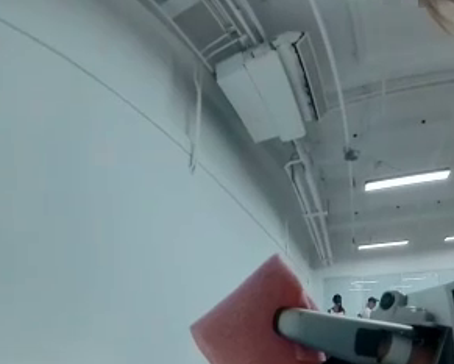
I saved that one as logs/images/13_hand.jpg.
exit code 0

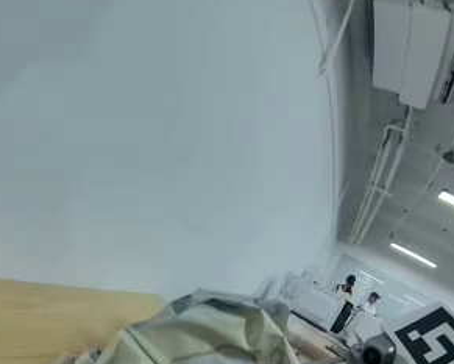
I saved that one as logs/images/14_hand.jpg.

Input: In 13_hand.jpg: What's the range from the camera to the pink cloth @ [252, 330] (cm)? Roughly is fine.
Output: 16cm
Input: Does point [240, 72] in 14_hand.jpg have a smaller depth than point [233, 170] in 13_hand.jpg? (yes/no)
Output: yes
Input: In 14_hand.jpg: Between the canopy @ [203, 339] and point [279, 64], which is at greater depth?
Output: point [279, 64]
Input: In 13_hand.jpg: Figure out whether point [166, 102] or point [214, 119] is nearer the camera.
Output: point [166, 102]
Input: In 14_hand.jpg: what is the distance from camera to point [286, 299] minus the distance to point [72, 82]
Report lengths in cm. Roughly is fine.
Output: 119cm
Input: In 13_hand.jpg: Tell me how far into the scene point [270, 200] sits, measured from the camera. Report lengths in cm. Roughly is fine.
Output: 324cm
